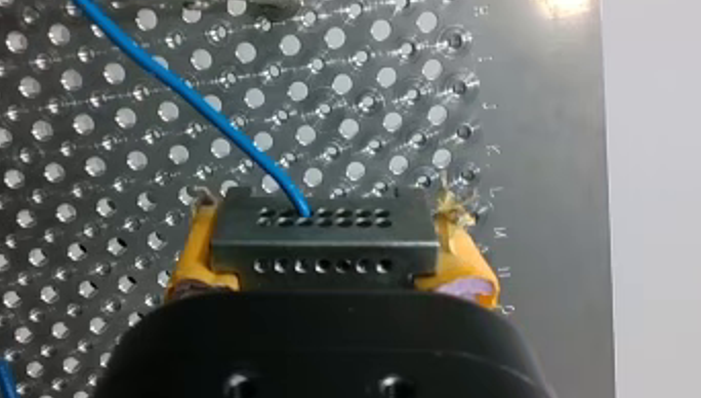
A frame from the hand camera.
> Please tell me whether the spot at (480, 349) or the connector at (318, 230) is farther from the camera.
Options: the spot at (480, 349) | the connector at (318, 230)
the connector at (318, 230)
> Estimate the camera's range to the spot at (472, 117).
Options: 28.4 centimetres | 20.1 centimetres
28.4 centimetres
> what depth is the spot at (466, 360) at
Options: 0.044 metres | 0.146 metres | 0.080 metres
0.080 metres
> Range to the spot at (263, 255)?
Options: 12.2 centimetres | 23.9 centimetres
12.2 centimetres
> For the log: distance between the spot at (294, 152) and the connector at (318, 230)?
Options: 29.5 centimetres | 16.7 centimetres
16.7 centimetres
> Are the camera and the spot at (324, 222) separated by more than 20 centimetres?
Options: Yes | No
No
